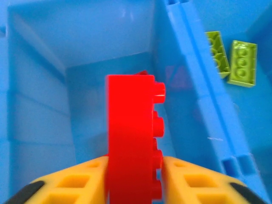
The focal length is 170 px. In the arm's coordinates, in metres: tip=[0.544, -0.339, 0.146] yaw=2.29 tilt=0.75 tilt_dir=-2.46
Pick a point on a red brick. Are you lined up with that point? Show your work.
Red brick: pixel (129, 123)
Spot straight below the gripper: (136, 164)
Gap right in the image ≈ -0.003 m
Gap up in the image ≈ 0.019 m
Image right, in the arm's axes = (cos(yaw), sin(yaw)) = (cos(2.29), sin(2.29)) = (-0.659, 0.752)
Image up, in the arm's axes = (-sin(yaw), cos(yaw)) = (-0.752, -0.659)
Move = gap right × image right + gap up × image up = -0.003 × (-0.659, 0.752) + 0.019 × (-0.752, -0.659) = (-0.012, -0.015) m
Goal = tip + move = (0.544, -0.339) + (-0.012, -0.015) = (0.532, -0.354) m
Length of the move = √((-0.012)² + (-0.015)²) = 0.019 m
Lined up (within 0.02 m)? 0.019 < 0.02, so yes
